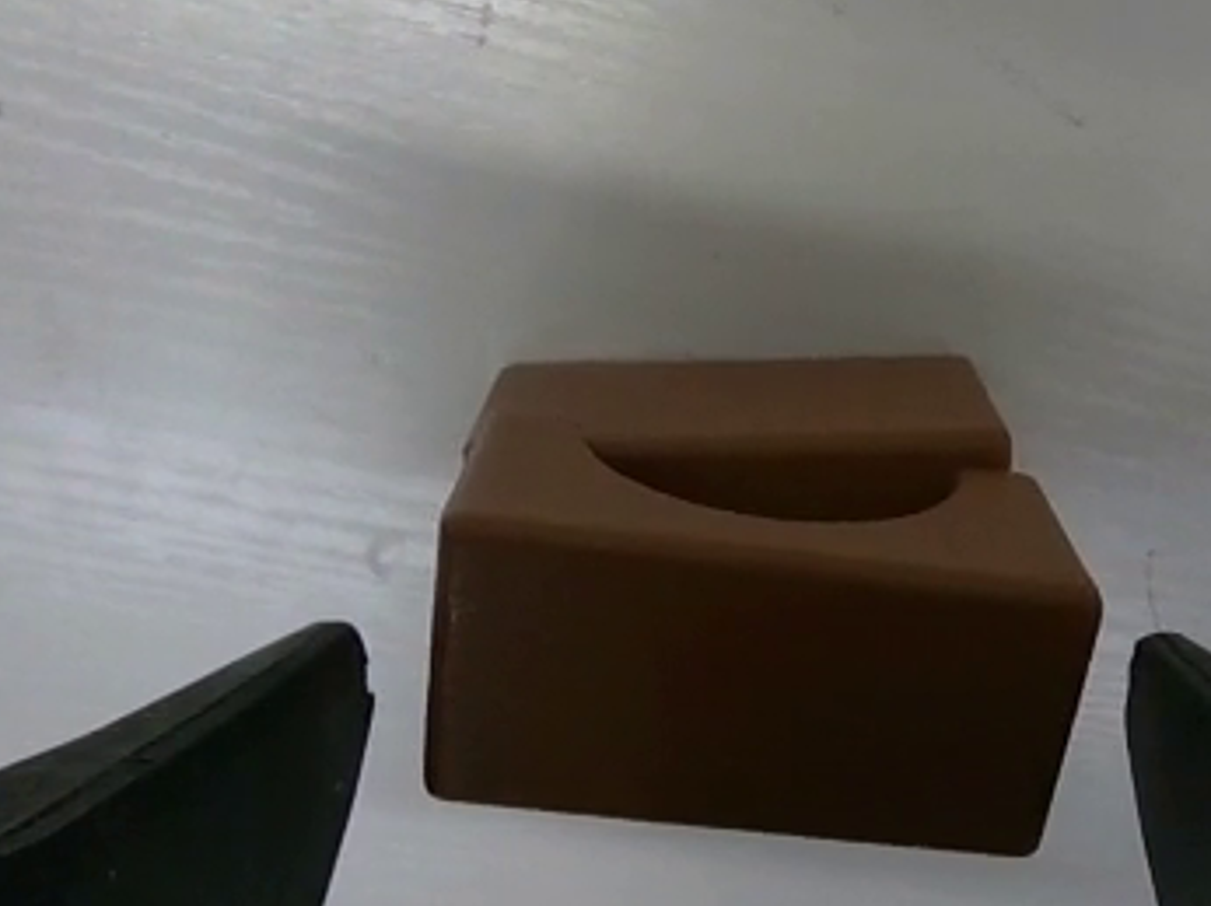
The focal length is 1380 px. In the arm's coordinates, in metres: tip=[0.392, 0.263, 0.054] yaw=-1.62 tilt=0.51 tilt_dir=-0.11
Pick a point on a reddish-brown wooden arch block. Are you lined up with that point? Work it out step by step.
Reddish-brown wooden arch block: pixel (775, 596)
Going straight down, the gripper lands at: (740, 659)
Gap right in the image ≈ 0.003 m
Gap up in the image ≈ 0.017 m
Image right, in the arm's axes = (cos(yaw), sin(yaw)) = (cos(-1.62), sin(-1.62)) = (-0.049, -0.999)
Image up, in the arm's axes = (-sin(yaw), cos(yaw)) = (0.999, -0.049)
Move = gap right × image right + gap up × image up = 0.003 × (-0.049, -0.999) + 0.017 × (0.999, -0.049) = (0.017, -0.004) m
Target = tip + move = (0.392, 0.263) + (0.017, -0.004) = (0.409, 0.259) m
Length of the move = √(0.017² + (-0.004)²) = 0.017 m
Lined up (within 0.02 m)? 0.017 < 0.02, so yes
